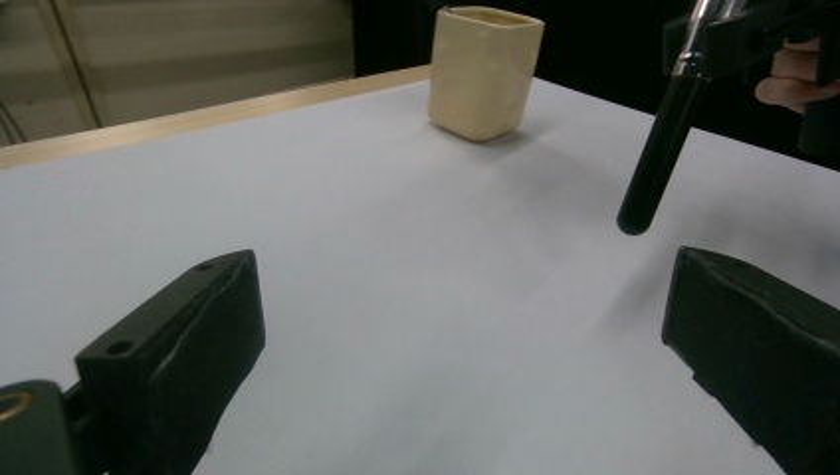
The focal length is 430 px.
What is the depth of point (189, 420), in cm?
6.6
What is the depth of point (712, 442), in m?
0.191
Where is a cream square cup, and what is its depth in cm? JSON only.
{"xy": [488, 38], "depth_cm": 36.2}
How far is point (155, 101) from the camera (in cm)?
135.5
